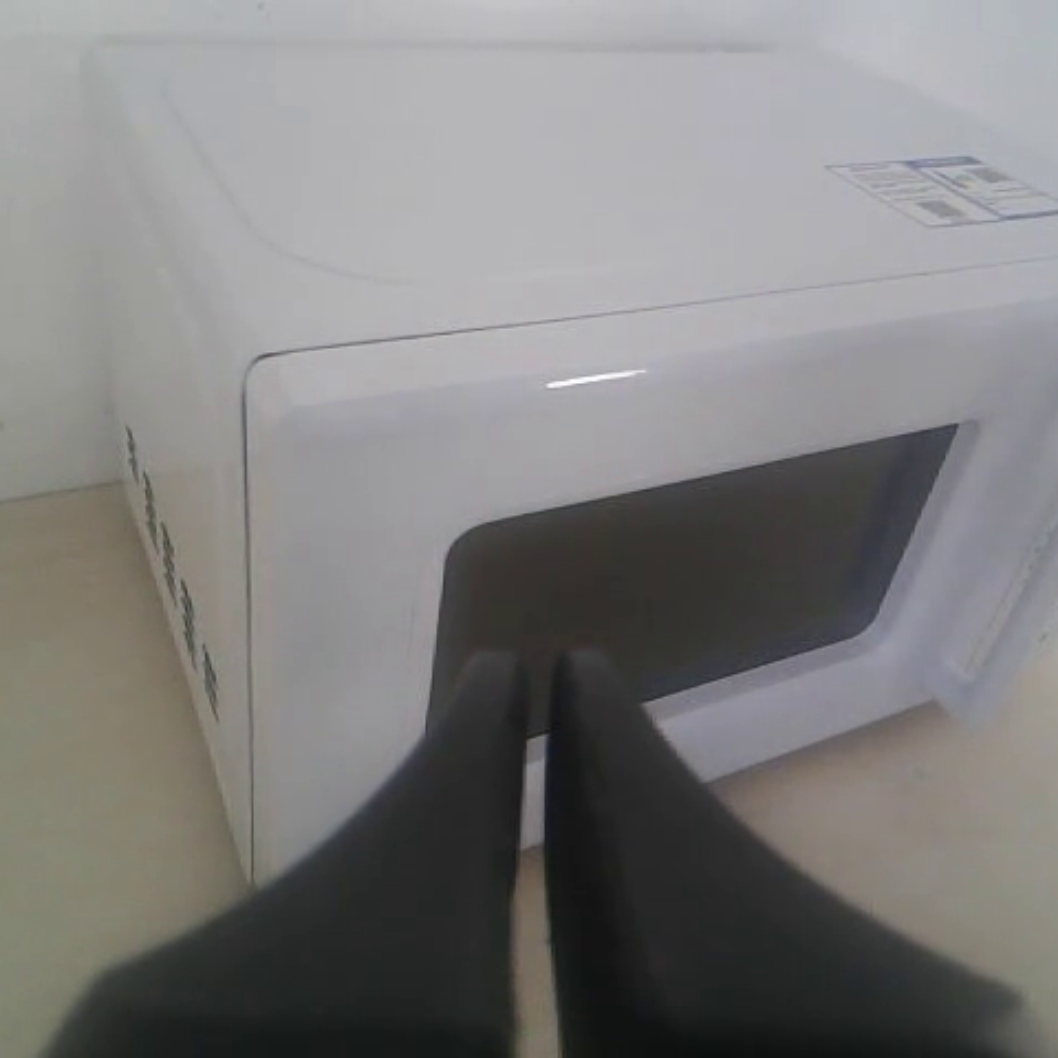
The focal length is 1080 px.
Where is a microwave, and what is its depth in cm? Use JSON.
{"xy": [726, 369], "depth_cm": 32.4}
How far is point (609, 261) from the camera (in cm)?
35.4
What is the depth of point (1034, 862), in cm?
48.0
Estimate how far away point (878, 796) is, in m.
0.501
